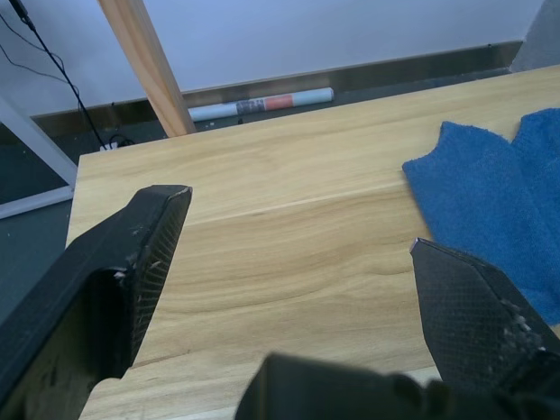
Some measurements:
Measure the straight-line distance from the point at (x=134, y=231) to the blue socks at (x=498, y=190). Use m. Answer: 0.267 m
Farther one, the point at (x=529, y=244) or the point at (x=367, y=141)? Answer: the point at (x=367, y=141)
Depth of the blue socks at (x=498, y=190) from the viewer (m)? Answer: 0.257 m
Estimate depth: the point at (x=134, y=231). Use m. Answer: 0.068 m
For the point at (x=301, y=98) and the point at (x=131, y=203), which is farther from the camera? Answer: the point at (x=301, y=98)
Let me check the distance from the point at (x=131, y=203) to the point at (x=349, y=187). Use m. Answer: 0.232 m
